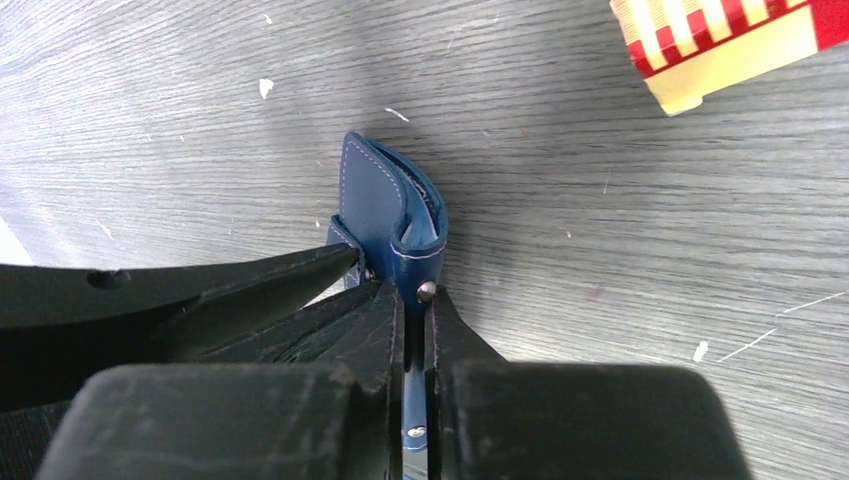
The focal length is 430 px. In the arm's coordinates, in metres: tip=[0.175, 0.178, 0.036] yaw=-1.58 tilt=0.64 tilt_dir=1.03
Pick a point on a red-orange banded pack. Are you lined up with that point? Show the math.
Red-orange banded pack: at (731, 40)
Spot straight below the gripper: (455, 255)
Offset right in the picture ≈ 0.066 m
Offset up in the picture ≈ 0.084 m
Picture right, in the arm's axes = (cos(yaw), sin(yaw)) = (cos(-1.58), sin(-1.58)) = (-0.009, -1.000)
Picture up, in the arm's axes = (-sin(yaw), cos(yaw)) = (1.000, -0.009)
Move = offset right × picture right + offset up × picture up = 0.066 × (-0.009, -1.000) + 0.084 × (1.000, -0.009) = (0.083, -0.067) m
Goal = tip + move = (0.175, 0.178) + (0.083, -0.067) = (0.258, 0.111) m
Length of the move = √(0.083² + (-0.067)²) = 0.107 m
Lined up (within 0.02 m)? 0.107 ≥ 0.02, so no
